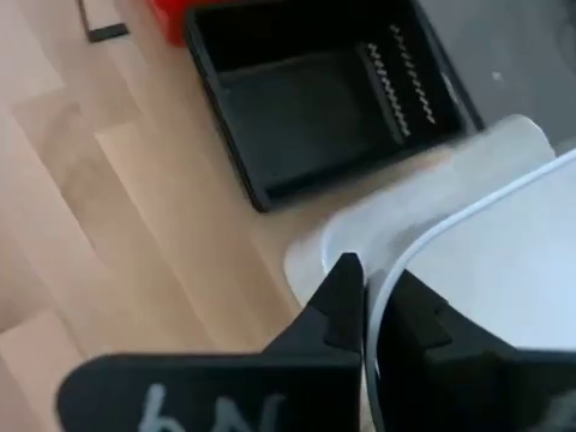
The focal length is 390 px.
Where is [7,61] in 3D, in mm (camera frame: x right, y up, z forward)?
(-247, 137, 362)

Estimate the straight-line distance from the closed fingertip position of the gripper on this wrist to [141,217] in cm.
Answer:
31.4

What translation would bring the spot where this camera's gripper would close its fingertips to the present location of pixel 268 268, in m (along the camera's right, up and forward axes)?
(-0.040, -0.037, 0.309)

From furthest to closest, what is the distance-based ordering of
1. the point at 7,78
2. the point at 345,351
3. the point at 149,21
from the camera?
the point at 149,21 → the point at 7,78 → the point at 345,351

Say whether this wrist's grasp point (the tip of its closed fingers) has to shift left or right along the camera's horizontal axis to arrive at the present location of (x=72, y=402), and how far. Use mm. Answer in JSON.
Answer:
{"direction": "left", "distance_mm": 39}

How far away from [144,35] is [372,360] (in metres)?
0.431

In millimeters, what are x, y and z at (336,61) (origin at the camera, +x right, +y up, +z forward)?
(60, 189, 473)

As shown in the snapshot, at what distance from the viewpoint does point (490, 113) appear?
45.60 inches

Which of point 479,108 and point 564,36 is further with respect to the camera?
point 564,36

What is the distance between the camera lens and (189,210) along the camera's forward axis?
39.7cm

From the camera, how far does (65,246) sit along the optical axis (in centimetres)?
35.2

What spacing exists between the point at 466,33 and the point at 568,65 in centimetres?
54.0

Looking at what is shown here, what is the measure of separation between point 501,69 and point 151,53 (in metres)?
1.205

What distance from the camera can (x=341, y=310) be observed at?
0.074 metres

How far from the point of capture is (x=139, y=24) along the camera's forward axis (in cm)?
41.4

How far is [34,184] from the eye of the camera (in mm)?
352

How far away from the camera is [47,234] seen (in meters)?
0.349

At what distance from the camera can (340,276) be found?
92mm

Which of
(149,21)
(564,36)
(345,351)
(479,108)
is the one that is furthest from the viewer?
(564,36)

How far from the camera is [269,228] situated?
426 mm

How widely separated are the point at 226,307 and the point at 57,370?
14.6 centimetres

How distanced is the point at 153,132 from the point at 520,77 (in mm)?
1314

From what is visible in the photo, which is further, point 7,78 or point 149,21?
point 149,21

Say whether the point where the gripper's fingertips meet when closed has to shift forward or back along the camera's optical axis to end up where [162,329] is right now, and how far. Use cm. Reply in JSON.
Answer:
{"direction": "forward", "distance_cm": 26.0}

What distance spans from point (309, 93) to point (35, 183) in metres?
0.287

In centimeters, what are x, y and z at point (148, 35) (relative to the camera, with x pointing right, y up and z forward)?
(-14.5, 18.8, 41.5)

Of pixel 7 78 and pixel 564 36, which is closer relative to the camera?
pixel 7 78
